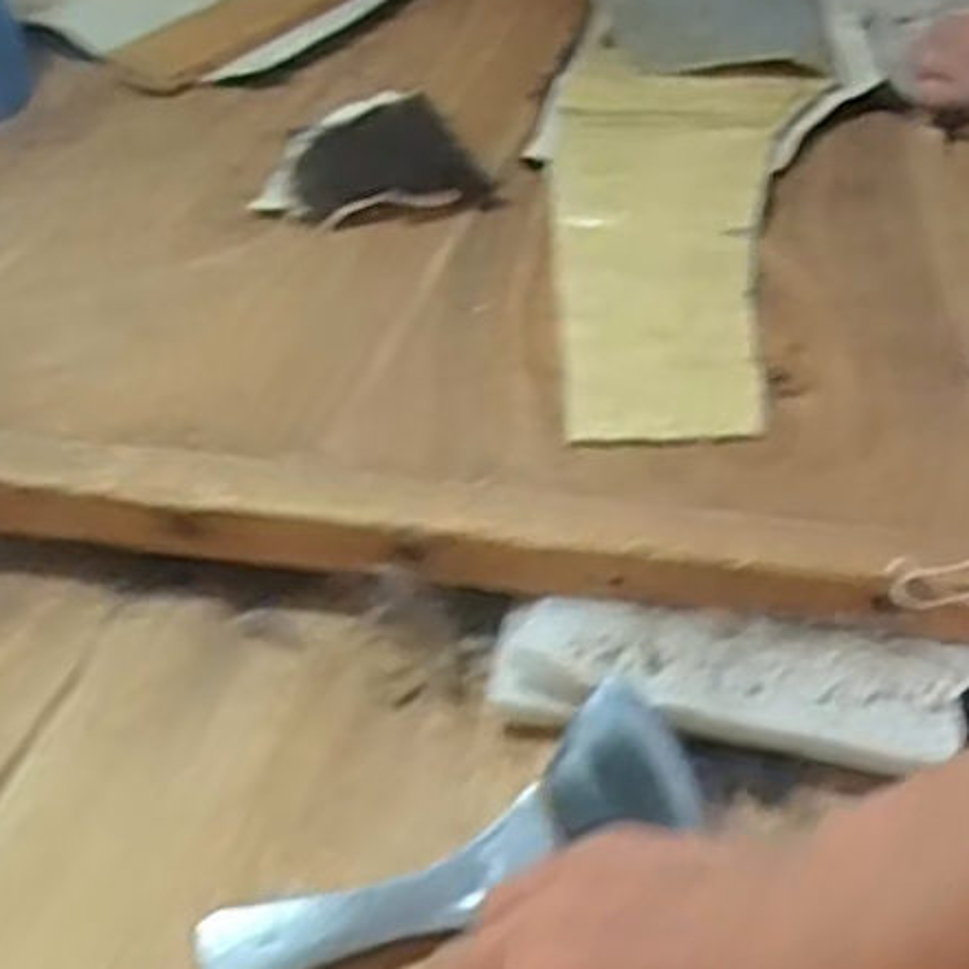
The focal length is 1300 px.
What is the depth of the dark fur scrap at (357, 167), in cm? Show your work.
Opposite edges: (249, 207), (486, 170)
Actual size ≈ 11.2 cm
Size in pixels = √((486 - 249)² + (207 - 170)²) = 240 px
Depth = focal length × actual size / size in pixels = 1300 × 11.2 / 240 = 60.7 cm
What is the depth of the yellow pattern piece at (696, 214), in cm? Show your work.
Opposite edges: (611, 48), (611, 443)
Actual size ≈ 18.3 cm
Size in pixels = 443 - 48 = 395 px
Depth = focal length × actual size / size in pixels = 1300 × 18.3 / 395 = 60.2 cm
